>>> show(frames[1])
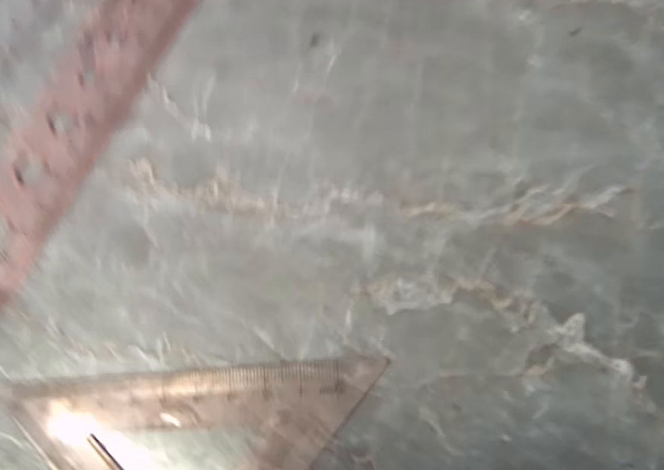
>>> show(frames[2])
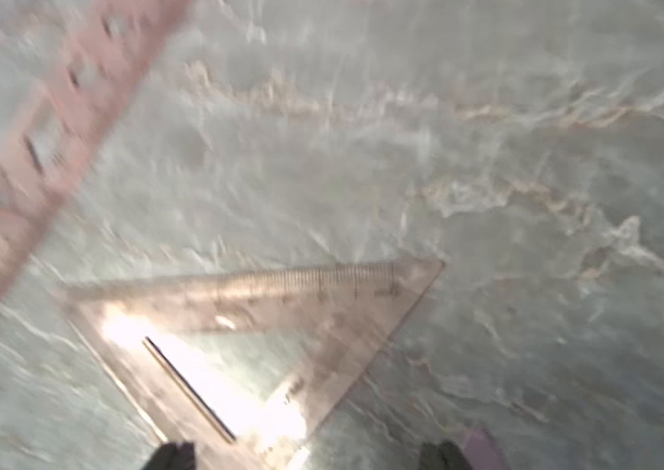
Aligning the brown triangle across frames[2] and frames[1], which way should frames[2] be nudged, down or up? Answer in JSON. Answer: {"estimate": "down"}
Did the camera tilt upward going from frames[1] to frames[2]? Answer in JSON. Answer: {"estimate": "no"}
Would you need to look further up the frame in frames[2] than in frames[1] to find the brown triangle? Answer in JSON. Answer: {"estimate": "yes"}
